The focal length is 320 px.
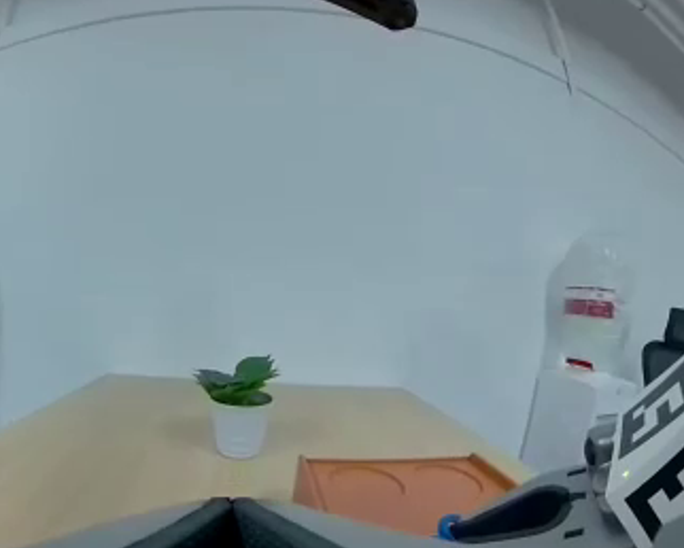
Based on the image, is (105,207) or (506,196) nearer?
(105,207)

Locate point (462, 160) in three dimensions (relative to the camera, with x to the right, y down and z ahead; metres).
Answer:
(0.434, -0.403, 1.194)

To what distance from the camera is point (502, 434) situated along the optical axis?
3.856 feet

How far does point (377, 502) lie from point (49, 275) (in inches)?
43.26

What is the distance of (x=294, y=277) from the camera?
38.67 inches

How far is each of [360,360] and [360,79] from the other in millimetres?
946

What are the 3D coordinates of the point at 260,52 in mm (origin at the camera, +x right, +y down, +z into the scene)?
(-224, -778, 1025)

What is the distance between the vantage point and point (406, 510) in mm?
260

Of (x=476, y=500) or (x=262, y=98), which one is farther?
(x=262, y=98)

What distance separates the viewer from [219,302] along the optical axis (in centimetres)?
90.9

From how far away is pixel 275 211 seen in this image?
983 millimetres

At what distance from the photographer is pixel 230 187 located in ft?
3.113

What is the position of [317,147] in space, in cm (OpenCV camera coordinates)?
(-6.3, -40.4, 104.1)

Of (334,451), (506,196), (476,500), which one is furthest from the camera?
(506,196)

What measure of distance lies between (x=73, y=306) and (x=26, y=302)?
0.189 metres

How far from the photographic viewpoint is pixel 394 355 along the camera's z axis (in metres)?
1.057

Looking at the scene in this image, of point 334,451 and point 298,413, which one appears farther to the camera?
point 298,413

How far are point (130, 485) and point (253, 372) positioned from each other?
0.840 feet

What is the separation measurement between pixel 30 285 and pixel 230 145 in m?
0.810

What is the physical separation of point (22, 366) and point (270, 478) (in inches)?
39.49

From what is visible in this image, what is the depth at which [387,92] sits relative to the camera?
1138 millimetres

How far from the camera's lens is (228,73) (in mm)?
985

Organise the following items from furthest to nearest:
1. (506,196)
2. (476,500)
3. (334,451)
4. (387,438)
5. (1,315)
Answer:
(506,196), (1,315), (387,438), (334,451), (476,500)
